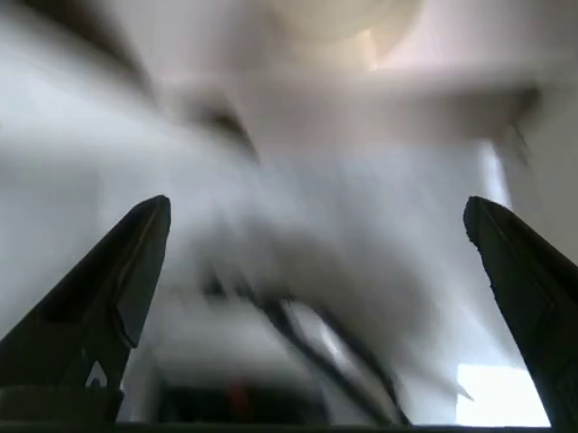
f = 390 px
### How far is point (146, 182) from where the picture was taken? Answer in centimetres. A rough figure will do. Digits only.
88

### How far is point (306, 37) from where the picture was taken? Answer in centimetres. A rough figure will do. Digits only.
37

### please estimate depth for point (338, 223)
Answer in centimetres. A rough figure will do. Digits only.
75

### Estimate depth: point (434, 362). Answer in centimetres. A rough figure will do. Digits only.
70

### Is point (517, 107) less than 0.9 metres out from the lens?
Yes

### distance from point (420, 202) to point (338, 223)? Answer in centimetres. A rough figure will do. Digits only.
15

